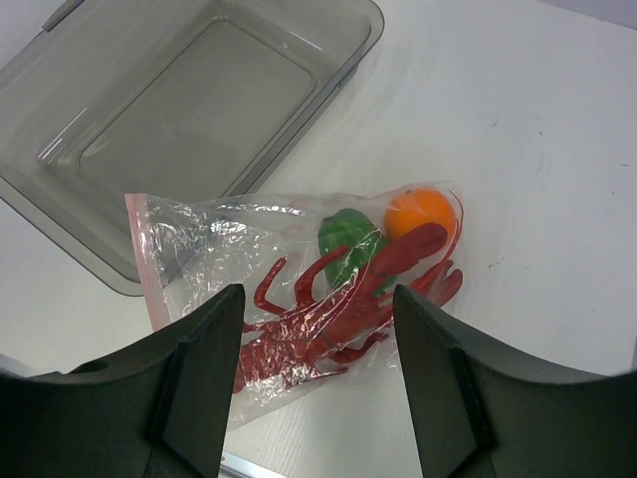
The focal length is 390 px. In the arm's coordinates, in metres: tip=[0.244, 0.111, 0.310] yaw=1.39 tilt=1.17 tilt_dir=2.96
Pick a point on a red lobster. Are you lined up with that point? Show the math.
Red lobster: pixel (313, 333)
Spot straight below the gripper: (322, 334)
Offset right in the picture ≈ -0.008 m
Offset up in the picture ≈ 0.001 m
Picture right, in the arm's axes = (cos(yaw), sin(yaw)) = (cos(1.39), sin(1.39)) = (0.180, 0.984)
Picture up, in the arm's axes = (-sin(yaw), cos(yaw)) = (-0.984, 0.180)
Move = offset right · picture right + offset up · picture up = -0.008 · (0.180, 0.984) + 0.001 · (-0.984, 0.180) = (-0.002, -0.008) m
Goal = tip + move = (0.244, 0.111) + (-0.002, -0.008) = (0.242, 0.103) m
Distance to move = √((-0.002)² + (-0.008)²) = 0.008 m
Lined up (within 0.02 m)? 0.008 < 0.02, so yes
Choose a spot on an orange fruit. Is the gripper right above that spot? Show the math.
Orange fruit: pixel (416, 208)
Spot straight below the gripper: (322, 334)
Offset right in the picture ≈ 0.095 m
Offset up in the picture ≈ 0.123 m
Picture right, in the arm's axes = (cos(yaw), sin(yaw)) = (cos(1.39), sin(1.39)) = (0.180, 0.984)
Picture up, in the arm's axes = (-sin(yaw), cos(yaw)) = (-0.984, 0.180)
Move = offset right · picture right + offset up · picture up = 0.095 · (0.180, 0.984) + 0.123 · (-0.984, 0.180) = (-0.104, 0.116) m
Goal = tip + move = (0.244, 0.111) + (-0.104, 0.116) = (0.140, 0.227) m
Distance to move = √((-0.104)² + 0.116²) = 0.156 m
Lined up (within 0.02 m)? 0.156 ≥ 0.02, so no
